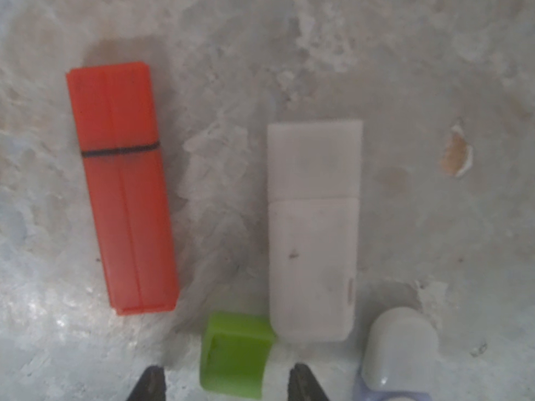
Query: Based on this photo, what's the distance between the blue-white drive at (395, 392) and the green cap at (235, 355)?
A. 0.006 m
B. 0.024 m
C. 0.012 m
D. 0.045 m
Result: D. 0.045 m
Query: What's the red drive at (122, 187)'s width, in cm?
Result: 1.7 cm
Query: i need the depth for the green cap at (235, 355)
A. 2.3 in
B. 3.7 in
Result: B. 3.7 in
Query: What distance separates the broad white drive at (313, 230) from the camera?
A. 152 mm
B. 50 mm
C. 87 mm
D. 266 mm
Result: C. 87 mm
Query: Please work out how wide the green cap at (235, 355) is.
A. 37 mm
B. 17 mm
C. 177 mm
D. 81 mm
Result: B. 17 mm
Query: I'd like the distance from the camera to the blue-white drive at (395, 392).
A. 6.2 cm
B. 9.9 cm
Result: B. 9.9 cm
